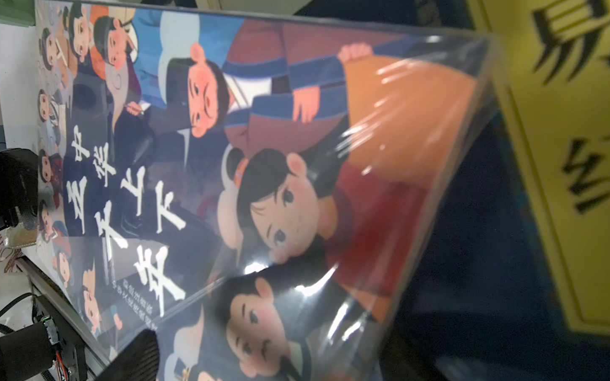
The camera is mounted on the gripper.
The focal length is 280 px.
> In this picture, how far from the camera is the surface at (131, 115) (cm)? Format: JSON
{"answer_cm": 11.1}
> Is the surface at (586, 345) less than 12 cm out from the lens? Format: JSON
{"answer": true}
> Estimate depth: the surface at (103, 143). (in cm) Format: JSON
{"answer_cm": 12.9}
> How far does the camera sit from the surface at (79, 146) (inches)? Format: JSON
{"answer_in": 5.7}
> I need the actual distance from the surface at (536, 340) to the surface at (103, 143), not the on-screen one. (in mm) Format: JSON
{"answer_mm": 174}
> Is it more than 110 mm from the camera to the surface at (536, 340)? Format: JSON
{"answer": false}
